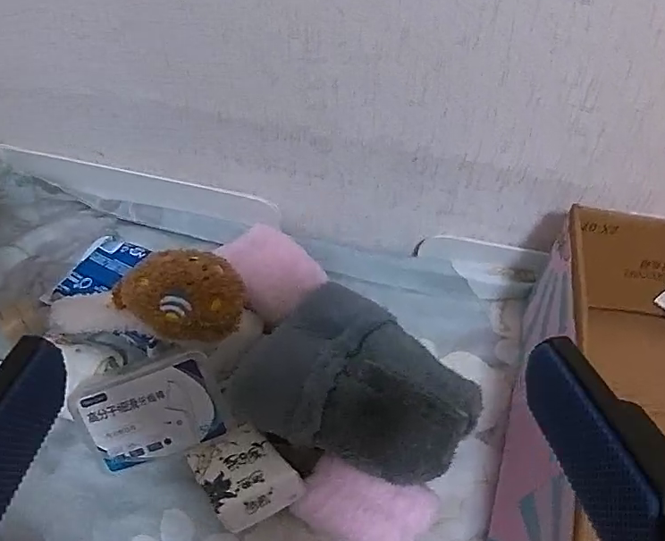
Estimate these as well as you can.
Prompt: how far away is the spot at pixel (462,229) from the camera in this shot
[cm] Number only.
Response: 35.7

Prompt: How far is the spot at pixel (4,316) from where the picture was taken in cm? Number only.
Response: 34.5

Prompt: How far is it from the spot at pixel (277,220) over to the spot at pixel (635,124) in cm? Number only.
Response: 26.1

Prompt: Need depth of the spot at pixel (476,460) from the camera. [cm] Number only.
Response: 31.1

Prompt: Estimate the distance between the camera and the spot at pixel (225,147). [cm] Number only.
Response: 36.8

